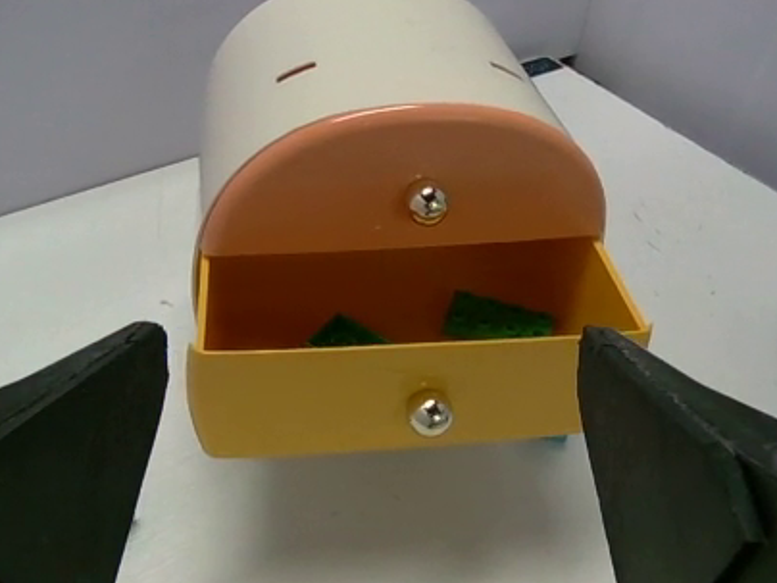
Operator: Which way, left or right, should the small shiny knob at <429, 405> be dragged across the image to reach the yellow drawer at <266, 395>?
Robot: left
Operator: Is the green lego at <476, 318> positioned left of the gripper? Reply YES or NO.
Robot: NO
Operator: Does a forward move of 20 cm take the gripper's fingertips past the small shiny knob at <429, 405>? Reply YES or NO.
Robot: YES
